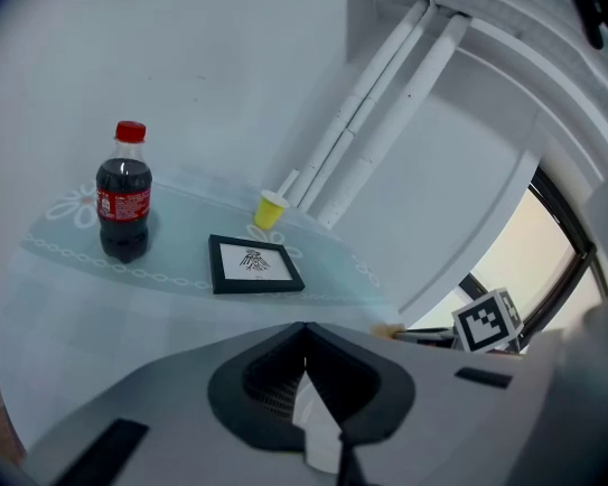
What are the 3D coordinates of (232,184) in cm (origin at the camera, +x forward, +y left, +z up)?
(52.1, 23.8, 19.7)

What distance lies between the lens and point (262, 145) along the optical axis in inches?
29.34

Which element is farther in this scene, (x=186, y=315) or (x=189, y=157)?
(x=189, y=157)

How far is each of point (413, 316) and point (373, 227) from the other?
502 mm

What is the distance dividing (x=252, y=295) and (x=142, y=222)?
6.76 inches

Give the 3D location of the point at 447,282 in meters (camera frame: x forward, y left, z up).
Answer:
(0.649, -0.670, -0.184)

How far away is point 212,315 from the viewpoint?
0.18 metres

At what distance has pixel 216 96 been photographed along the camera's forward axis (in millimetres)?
434

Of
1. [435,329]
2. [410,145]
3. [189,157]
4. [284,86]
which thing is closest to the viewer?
[435,329]

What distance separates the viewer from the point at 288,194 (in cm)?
76.6

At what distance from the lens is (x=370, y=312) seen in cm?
35.7

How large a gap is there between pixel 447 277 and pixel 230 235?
89.2 cm

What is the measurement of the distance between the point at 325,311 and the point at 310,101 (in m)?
0.99

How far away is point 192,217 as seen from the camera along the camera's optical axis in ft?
0.94

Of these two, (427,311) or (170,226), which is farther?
(427,311)

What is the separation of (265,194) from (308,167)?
383 millimetres

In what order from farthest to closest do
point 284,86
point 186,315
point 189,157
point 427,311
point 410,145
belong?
1. point 427,311
2. point 410,145
3. point 284,86
4. point 189,157
5. point 186,315

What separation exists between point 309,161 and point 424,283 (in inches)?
30.56

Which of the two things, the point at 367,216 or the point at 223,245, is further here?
the point at 367,216

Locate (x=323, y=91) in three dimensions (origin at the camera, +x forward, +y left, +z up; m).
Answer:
(0.736, -0.109, 0.823)

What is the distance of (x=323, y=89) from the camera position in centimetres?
72.5

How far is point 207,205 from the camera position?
34.8cm

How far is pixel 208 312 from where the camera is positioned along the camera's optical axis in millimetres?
176
